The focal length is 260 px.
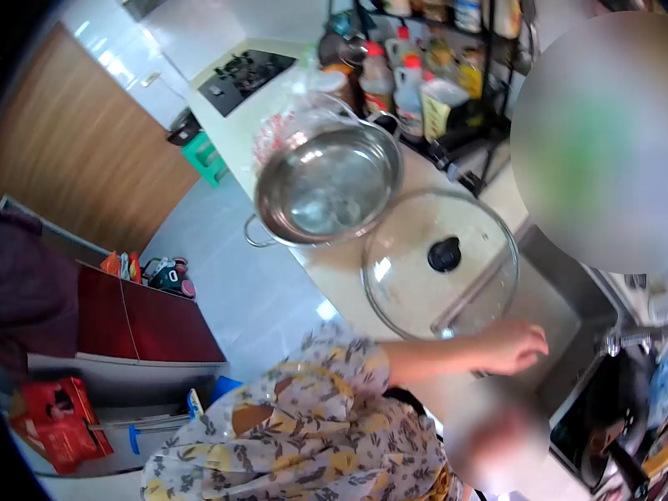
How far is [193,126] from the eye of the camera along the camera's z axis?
64.93 inches

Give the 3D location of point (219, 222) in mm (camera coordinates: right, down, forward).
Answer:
(-983, -243, 2033)

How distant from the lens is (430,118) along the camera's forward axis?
1.357 feet

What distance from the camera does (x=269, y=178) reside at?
1.850 ft

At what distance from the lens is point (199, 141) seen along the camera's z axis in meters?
1.762

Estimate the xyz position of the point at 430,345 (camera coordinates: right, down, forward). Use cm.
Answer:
(12.3, 12.4, 29.8)

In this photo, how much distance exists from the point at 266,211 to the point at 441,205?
0.374 metres

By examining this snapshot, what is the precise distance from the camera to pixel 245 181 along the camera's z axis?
0.695 meters

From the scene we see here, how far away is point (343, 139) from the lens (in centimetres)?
55.8

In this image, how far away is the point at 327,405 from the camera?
8.13 inches

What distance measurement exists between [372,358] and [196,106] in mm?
1482

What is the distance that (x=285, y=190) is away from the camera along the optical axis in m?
0.567

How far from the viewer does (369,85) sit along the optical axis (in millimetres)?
475

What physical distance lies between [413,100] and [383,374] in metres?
0.489

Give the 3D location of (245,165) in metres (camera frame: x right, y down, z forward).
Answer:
(-0.268, -0.251, 0.700)

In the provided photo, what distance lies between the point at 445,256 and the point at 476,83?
1.035 feet

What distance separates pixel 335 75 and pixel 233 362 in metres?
1.593
